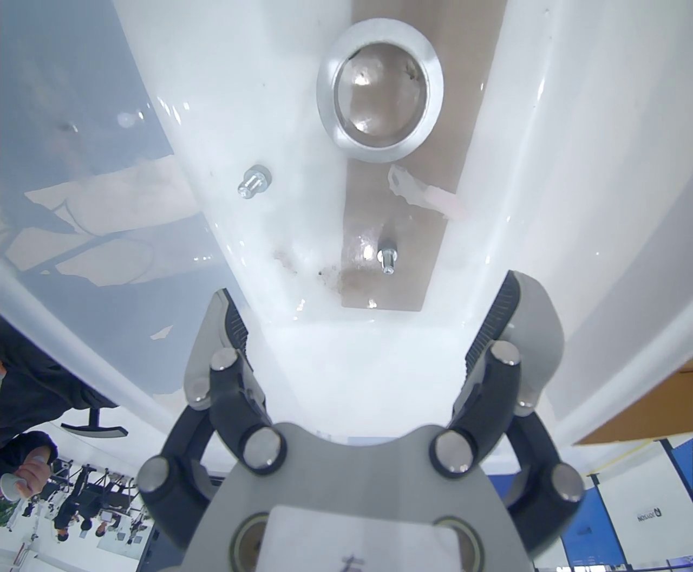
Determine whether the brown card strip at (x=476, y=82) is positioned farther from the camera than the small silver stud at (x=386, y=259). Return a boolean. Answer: false
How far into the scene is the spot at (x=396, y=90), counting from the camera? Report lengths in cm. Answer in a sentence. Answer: The distance between the lens and the spot at (x=396, y=90) is 10.9 centimeters.
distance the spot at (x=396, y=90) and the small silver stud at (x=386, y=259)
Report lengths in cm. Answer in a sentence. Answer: Between the spot at (x=396, y=90) and the small silver stud at (x=386, y=259), the distance is 8.6 centimeters.
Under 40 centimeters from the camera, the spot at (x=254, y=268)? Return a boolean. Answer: true
